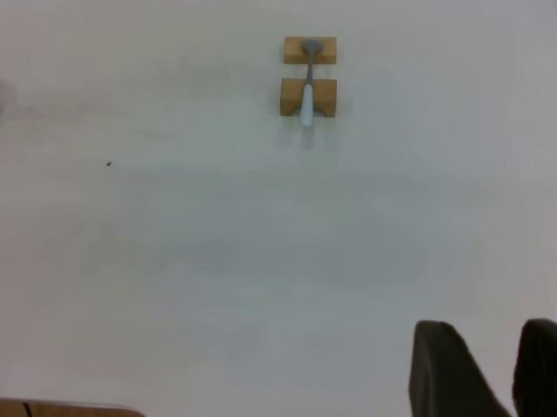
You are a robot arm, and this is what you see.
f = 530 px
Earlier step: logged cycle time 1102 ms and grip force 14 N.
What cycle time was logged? 1102 ms
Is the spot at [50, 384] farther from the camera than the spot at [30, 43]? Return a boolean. false
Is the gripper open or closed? The gripper is open.
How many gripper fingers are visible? Two gripper fingers are visible.
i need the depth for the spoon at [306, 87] It's roughly 54.7 cm from the lens.
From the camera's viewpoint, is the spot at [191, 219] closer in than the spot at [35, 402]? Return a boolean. false
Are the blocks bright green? No, they're brown.
